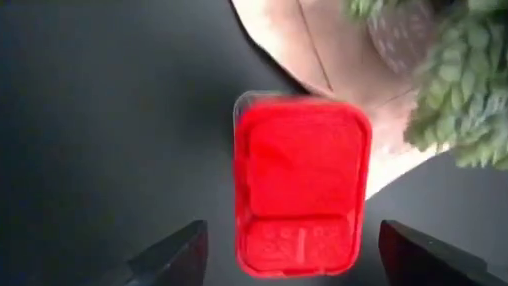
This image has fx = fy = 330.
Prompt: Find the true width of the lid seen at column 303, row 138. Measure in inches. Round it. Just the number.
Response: 2

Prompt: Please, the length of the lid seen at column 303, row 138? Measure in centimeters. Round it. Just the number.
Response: 6

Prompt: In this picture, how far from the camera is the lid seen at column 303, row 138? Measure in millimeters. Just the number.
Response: 106

